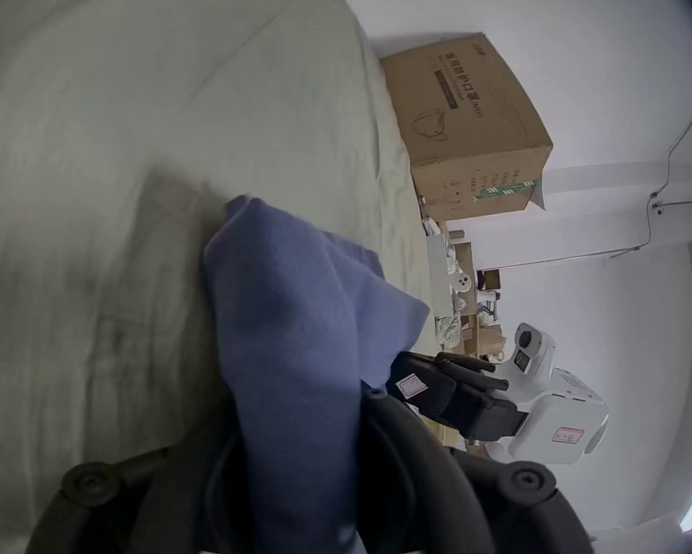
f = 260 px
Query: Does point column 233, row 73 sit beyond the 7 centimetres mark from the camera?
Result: Yes.
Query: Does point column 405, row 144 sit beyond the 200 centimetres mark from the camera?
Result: No.
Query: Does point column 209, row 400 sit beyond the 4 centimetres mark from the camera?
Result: Yes.
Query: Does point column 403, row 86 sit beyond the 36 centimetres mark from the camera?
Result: Yes.
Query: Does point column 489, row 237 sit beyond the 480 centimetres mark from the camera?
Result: No.
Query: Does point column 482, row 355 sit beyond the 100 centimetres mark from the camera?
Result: Yes.
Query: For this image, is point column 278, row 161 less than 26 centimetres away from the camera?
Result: Yes.
